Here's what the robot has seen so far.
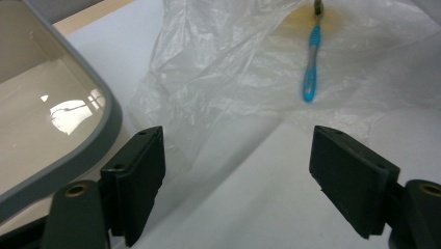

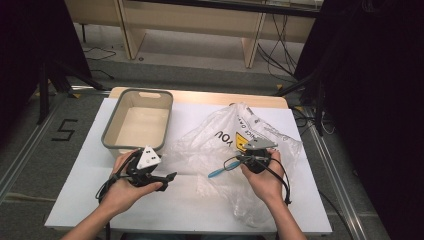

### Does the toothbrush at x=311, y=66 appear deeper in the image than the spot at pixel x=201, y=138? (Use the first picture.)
Yes.

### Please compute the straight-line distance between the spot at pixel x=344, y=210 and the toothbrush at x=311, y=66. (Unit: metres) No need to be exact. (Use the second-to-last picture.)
0.21

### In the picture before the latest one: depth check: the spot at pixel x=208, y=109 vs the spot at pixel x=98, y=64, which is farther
spot at pixel x=98, y=64

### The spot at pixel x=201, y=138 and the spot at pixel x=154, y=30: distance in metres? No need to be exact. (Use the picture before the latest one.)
0.20

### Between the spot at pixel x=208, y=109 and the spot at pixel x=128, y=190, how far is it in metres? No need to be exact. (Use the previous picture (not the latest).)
0.17

